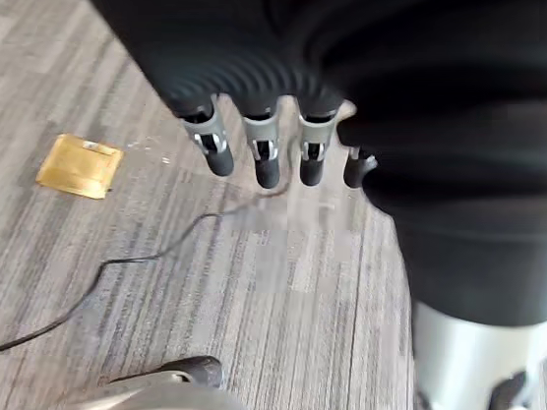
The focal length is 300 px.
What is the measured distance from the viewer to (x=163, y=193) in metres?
0.614

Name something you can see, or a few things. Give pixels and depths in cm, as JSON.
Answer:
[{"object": "gold floor plate", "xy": [81, 165], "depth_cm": 59.4}]

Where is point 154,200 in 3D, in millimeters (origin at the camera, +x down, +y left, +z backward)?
(-8, 231, -605)

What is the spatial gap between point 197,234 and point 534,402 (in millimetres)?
867

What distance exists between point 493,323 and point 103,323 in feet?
1.902

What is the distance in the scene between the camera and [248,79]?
82 mm

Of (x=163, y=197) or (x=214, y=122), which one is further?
(x=163, y=197)

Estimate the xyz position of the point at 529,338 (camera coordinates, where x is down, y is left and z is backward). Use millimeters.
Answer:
(44, -84, -89)

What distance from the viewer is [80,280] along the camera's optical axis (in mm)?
531

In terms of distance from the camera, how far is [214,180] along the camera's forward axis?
25.63 inches

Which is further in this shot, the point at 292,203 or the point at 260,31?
the point at 292,203

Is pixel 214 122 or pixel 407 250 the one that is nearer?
pixel 407 250

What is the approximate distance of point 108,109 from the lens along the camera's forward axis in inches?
25.37

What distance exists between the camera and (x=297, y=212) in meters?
0.667

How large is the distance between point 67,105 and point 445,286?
2.421 feet

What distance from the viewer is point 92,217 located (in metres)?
0.570

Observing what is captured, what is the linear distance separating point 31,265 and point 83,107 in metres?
0.315

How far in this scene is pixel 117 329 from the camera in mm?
518
